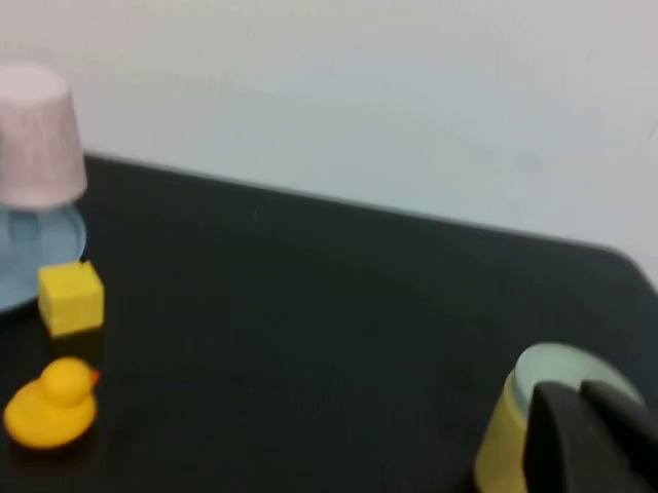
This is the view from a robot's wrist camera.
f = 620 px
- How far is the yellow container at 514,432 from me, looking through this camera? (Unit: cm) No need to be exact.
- about 33 cm
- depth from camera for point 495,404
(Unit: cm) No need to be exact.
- about 45 cm
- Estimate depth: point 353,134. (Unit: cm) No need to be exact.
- about 59 cm
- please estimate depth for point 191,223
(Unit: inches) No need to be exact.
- about 21 in
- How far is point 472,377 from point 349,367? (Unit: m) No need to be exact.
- about 0.10 m
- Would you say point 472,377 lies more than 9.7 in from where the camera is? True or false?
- true
